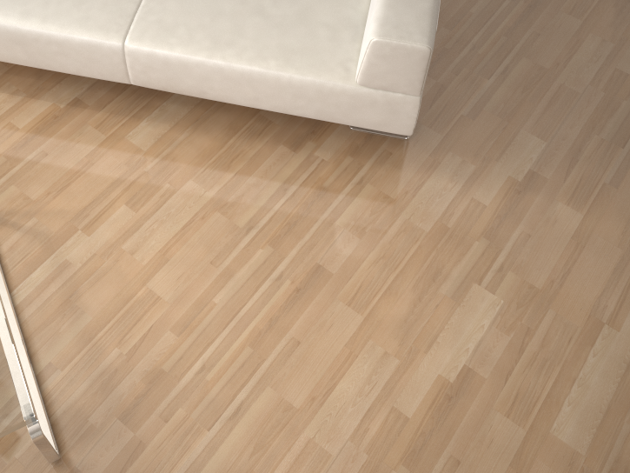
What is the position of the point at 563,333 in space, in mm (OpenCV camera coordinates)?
(678, 256, 2204)

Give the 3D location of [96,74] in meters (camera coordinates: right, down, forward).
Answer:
(-0.68, -0.50, 2.29)

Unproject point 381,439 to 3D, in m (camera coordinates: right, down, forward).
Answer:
(0.16, 0.50, 2.03)

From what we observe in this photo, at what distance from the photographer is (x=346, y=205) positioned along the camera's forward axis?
237 cm

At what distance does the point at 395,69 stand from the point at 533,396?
922 mm

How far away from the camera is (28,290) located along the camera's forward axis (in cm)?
217

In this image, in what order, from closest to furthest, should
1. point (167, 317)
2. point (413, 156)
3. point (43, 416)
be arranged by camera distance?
1. point (43, 416)
2. point (167, 317)
3. point (413, 156)

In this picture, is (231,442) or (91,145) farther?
(91,145)

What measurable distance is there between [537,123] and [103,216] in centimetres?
145

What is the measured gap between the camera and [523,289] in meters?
2.26

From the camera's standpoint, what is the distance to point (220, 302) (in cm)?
219

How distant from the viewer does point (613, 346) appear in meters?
2.19

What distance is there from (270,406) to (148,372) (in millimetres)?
333

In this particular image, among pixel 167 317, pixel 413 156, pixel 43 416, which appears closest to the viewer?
pixel 43 416

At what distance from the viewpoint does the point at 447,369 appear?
84.0 inches

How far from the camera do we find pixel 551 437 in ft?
6.77

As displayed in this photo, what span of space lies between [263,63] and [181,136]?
47 centimetres

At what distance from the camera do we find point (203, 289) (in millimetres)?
2205

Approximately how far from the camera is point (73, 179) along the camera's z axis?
92.9 inches

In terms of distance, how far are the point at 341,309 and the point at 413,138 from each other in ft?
2.15

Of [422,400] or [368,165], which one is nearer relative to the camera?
[422,400]

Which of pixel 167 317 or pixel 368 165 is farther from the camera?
pixel 368 165

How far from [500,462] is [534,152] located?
98 cm
